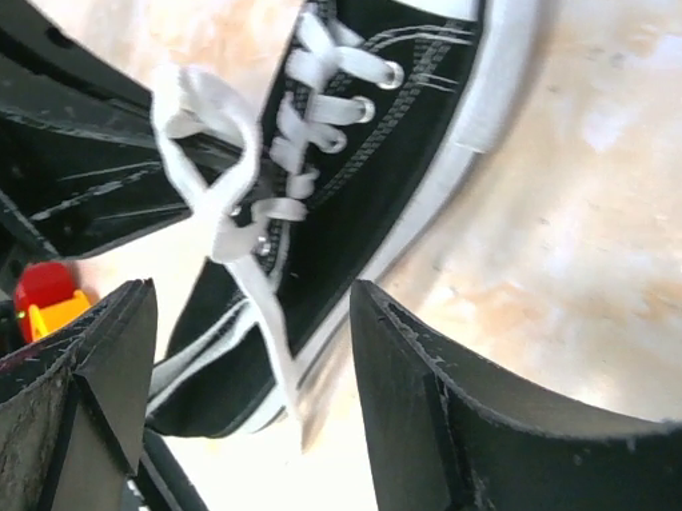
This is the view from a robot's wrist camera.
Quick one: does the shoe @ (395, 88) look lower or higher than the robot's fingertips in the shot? higher
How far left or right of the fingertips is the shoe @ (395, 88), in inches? 2 in to the right
